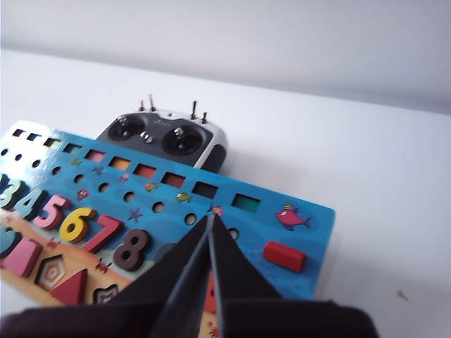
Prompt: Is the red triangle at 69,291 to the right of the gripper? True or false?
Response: false

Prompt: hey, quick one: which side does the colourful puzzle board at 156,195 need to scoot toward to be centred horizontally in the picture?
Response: right

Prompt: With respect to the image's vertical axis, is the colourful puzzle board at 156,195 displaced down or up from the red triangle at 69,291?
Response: up

